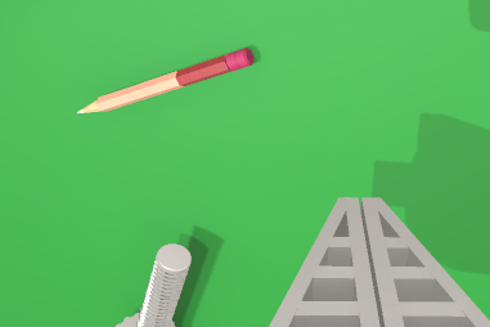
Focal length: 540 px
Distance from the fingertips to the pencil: 6 in.
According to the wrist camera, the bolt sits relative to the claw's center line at 7 in down.
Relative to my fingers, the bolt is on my left.
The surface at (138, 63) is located 7 in from the end effector's fingertips.
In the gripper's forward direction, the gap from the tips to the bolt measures 5 in.
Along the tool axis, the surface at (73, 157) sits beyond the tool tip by 7 in.
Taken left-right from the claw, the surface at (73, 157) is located 6 in to the left.
